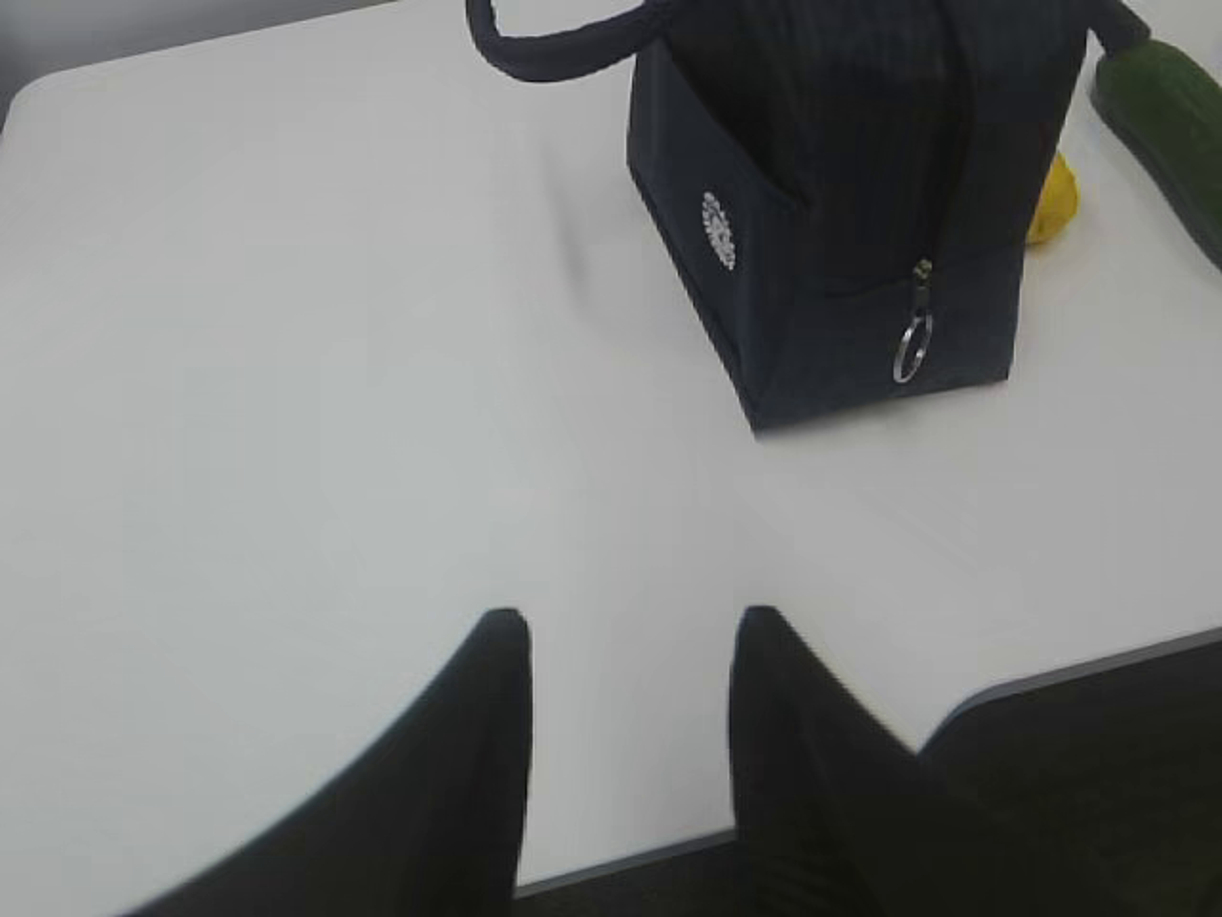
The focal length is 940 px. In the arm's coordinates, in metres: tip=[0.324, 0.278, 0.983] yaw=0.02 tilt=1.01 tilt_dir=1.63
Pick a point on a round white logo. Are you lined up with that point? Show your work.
Round white logo: at (720, 230)
Going straight down, the gripper lands: below the image
Offset right in the image ≈ 0.031 m
Offset up in the image ≈ 0.268 m
Image right, in the arm's axes = (cos(yaw), sin(yaw)) = (cos(0.02), sin(0.02)) = (1.000, 0.020)
Image up, in the arm's axes = (-sin(yaw), cos(yaw)) = (-0.020, 1.000)
Move = offset right × image right + offset up × image up = 0.031 × (1.000, 0.020) + 0.268 × (-0.020, 1.000) = (0.026, 0.269) m
Target = tip + move = (0.324, 0.278) + (0.026, 0.269) = (0.350, 0.547) m
Length of the move = √(0.026² + 0.269²) = 0.270 m
Lined up (within 0.02 m)? 0.270 ≥ 0.02, so no
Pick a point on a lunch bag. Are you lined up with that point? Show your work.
Lunch bag: at (841, 213)
Going straight down, the gripper lands: below the image
Offset right in the image ≈ 0.068 m
Offset up in the image ≈ 0.214 m
Image right, in the arm's axes = (cos(yaw), sin(yaw)) = (cos(0.02), sin(0.02)) = (1.000, 0.020)
Image up, in the arm's axes = (-sin(yaw), cos(yaw)) = (-0.020, 1.000)
Move = offset right × image right + offset up × image up = 0.068 × (1.000, 0.020) + 0.214 × (-0.020, 1.000) = (0.064, 0.215) m
Target = tip + move = (0.324, 0.278) + (0.064, 0.215) = (0.388, 0.493) m
Length of the move = √(0.064² + 0.215²) = 0.224 m
Lined up (within 0.02 m)? 0.224 ≥ 0.02, so no
